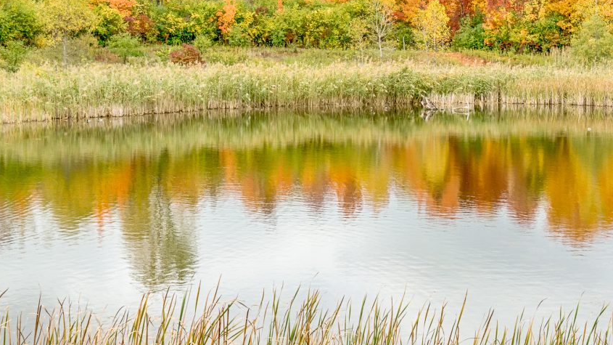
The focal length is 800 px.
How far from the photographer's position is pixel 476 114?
1012 inches

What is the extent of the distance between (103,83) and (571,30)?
2942 cm

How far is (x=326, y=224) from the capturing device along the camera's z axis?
10241mm

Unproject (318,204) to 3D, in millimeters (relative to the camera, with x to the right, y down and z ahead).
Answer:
(175, 458, 11549)

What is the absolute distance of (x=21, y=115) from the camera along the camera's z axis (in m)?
22.0

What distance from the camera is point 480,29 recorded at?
157ft

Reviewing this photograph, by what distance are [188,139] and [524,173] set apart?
27.2 feet

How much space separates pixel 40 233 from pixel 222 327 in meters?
5.12

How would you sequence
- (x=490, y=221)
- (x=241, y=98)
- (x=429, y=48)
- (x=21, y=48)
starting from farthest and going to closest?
(x=429, y=48) > (x=21, y=48) > (x=241, y=98) > (x=490, y=221)

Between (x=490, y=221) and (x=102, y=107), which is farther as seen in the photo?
(x=102, y=107)

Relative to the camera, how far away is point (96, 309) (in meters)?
6.79

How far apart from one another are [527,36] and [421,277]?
39735 mm

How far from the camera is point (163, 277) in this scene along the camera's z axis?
7.77 m

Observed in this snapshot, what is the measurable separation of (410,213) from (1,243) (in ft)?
17.1

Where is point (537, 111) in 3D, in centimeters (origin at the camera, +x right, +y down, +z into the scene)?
(756, -200, 2635)

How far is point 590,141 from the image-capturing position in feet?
59.9

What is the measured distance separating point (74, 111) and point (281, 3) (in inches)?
1068

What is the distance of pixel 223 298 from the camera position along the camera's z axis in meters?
7.05

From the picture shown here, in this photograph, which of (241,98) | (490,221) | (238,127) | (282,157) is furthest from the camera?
(241,98)

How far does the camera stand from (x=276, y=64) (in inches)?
1194

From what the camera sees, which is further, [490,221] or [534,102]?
[534,102]

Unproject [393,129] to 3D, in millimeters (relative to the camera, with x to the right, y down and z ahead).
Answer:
(2321, -1147, 21455)
